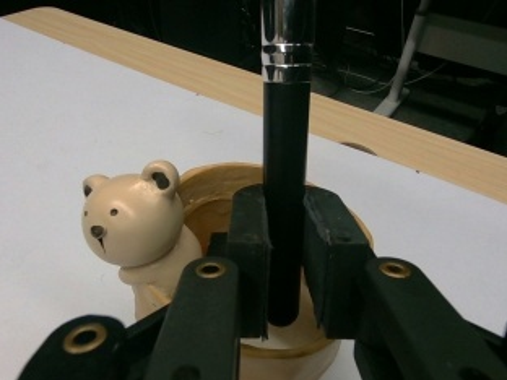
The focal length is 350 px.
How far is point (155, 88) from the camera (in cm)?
33.0
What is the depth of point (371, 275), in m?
0.066
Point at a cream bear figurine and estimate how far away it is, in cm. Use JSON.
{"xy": [137, 234], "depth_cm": 8.8}
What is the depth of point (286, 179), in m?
0.084
